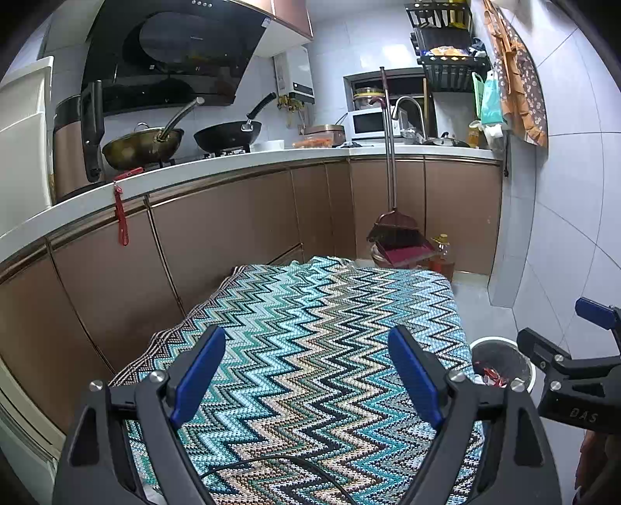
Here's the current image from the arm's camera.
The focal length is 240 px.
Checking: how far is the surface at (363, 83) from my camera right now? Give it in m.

It's roughly 1.624 m from the lens.

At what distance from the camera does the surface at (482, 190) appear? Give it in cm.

The depth is 97.9 cm.

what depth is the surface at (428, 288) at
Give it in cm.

Somewhere near 47.9 cm.

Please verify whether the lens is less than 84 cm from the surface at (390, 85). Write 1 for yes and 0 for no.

0

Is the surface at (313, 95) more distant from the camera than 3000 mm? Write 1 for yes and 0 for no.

0

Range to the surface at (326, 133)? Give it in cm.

Looks like 154.9 cm.

